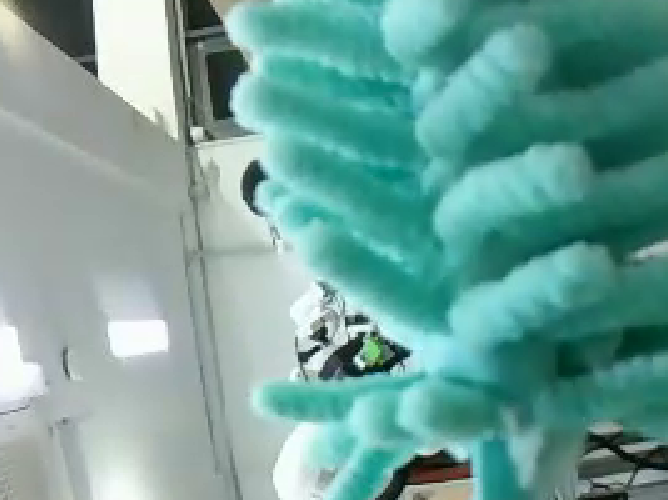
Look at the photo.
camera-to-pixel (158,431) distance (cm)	472
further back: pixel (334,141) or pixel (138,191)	pixel (138,191)
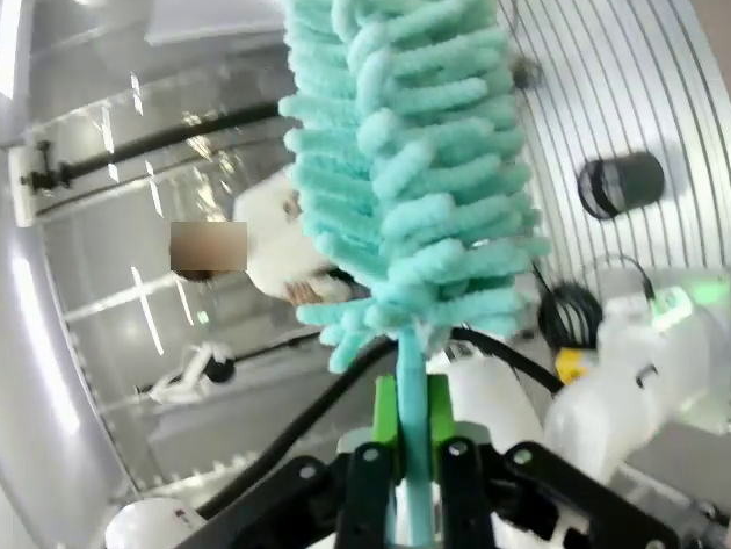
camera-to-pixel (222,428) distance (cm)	239
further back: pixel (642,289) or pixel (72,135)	pixel (72,135)
